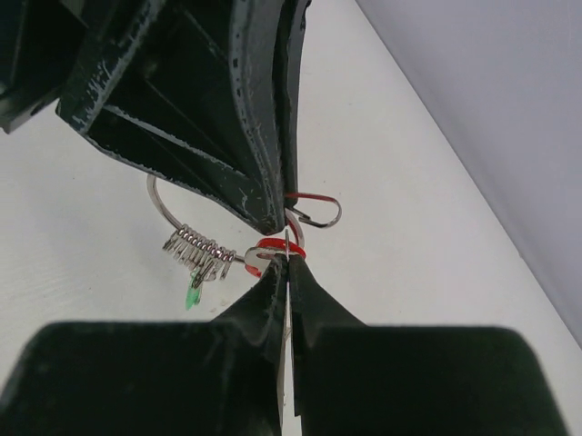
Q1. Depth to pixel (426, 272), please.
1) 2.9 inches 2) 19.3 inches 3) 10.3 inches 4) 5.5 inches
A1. 2

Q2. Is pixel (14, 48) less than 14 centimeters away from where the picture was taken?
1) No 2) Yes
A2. 2

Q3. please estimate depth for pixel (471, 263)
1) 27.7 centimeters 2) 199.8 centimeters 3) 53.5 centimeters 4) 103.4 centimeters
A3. 3

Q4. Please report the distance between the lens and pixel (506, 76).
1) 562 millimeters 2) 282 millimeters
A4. 1

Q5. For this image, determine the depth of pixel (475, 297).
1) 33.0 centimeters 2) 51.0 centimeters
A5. 2

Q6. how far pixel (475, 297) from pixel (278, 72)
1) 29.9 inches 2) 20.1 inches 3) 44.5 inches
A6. 2

